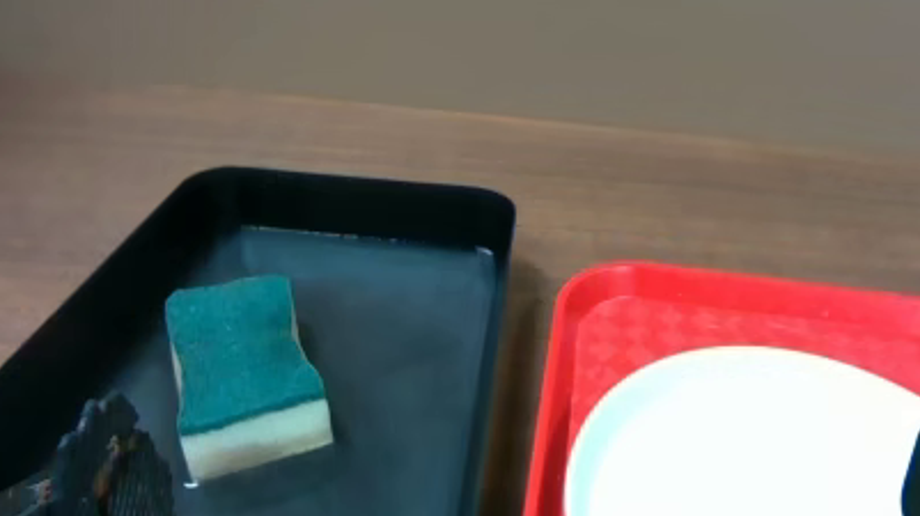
left or right from the gripper to the sponge - Left.
the plate near (742,455) horizontal side vs hand - Right.
the red tray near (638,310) left/right from fingers - 0.054 m right.
